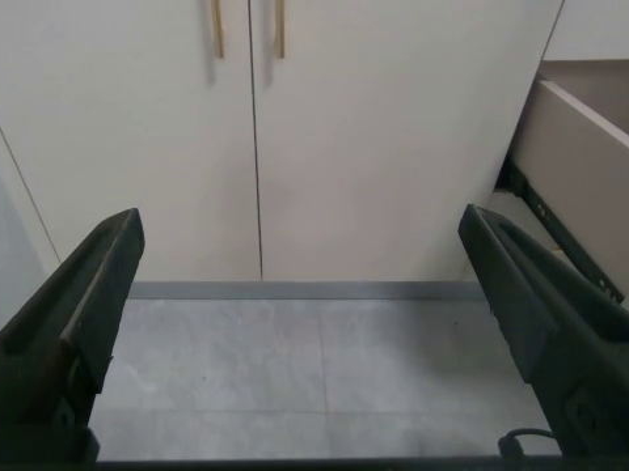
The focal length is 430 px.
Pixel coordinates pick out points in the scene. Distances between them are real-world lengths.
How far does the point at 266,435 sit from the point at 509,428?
0.46 m

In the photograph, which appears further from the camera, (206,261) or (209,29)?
(206,261)

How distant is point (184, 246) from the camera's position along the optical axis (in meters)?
0.84

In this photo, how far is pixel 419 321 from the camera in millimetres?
1012

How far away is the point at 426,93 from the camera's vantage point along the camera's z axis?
0.67 metres

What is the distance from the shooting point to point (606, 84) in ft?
2.60

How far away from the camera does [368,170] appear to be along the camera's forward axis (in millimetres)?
757

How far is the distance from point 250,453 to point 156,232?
0.45 m

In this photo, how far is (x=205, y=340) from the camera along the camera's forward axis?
3.065ft

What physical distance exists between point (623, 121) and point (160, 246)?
3.063ft

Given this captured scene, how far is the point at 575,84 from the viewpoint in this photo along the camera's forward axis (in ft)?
2.53

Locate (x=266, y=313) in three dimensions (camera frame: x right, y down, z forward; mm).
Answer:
(-116, 186, 1009)

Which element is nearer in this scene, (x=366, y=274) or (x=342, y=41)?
(x=342, y=41)

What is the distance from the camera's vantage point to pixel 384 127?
70.5cm

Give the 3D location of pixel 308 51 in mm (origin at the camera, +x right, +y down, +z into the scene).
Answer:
(-10, -266, 616)

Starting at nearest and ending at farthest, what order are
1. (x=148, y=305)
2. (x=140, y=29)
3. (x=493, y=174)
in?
(x=140, y=29)
(x=493, y=174)
(x=148, y=305)

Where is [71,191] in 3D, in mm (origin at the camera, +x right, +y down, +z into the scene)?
(-438, -80, 724)

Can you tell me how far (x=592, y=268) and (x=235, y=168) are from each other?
0.55 meters

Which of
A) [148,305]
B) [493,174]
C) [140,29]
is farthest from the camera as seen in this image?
[148,305]

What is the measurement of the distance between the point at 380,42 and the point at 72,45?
439 mm

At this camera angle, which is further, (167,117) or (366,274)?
(366,274)

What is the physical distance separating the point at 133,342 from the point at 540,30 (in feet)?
3.07

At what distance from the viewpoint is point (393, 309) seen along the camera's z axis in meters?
1.03
